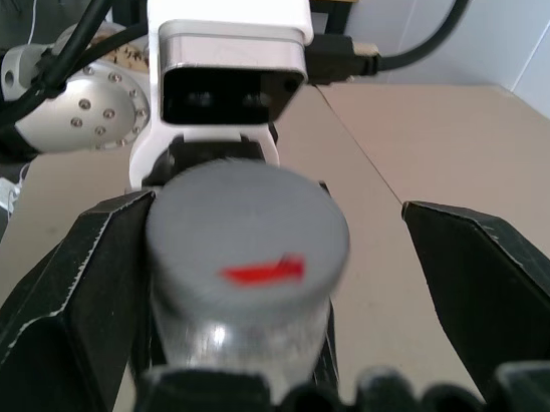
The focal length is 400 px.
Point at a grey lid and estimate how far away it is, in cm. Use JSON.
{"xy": [248, 239], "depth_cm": 8.7}
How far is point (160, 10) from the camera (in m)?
0.104
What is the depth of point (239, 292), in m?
0.076
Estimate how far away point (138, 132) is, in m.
0.215
